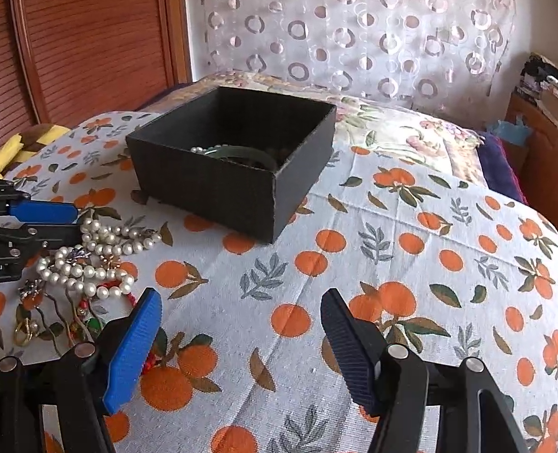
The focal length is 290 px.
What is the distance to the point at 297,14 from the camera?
5.141 ft

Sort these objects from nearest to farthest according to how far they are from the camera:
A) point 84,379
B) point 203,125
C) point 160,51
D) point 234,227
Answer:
point 84,379
point 234,227
point 203,125
point 160,51

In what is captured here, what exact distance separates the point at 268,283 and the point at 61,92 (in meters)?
0.97

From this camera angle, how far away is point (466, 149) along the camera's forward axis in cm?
94.2

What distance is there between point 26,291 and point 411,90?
7.054ft

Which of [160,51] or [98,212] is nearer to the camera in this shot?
[98,212]

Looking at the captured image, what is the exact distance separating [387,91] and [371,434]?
6.828 feet

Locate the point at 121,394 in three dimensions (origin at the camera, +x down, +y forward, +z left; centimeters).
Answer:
(4.9, 6.2, 4.3)

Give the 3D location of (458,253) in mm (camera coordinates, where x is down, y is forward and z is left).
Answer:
(21, 190, -140)

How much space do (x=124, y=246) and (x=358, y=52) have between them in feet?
6.57

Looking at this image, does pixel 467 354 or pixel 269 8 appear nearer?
pixel 467 354

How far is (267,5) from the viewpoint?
5.136 ft

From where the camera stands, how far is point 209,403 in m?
0.11

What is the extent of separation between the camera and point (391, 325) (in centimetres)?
14.9

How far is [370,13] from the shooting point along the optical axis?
1416mm

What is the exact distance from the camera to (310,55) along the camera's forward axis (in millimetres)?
1754

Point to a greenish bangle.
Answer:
[243, 152]

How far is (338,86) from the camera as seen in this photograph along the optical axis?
1.85 metres
